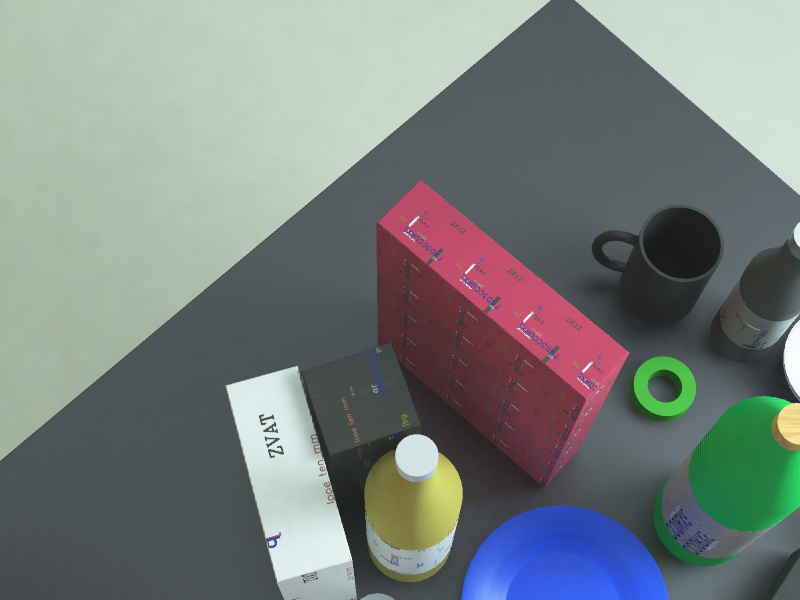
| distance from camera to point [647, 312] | 50.5 inches. |
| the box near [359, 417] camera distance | 41.3 inches. |
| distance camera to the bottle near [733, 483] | 39.6 inches. |
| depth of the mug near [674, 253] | 51.8 inches. |
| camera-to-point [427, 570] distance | 46.2 inches. |
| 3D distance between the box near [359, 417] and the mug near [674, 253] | 16.6 inches. |
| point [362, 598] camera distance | 46.5 inches. |
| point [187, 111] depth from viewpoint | 91.2 inches. |
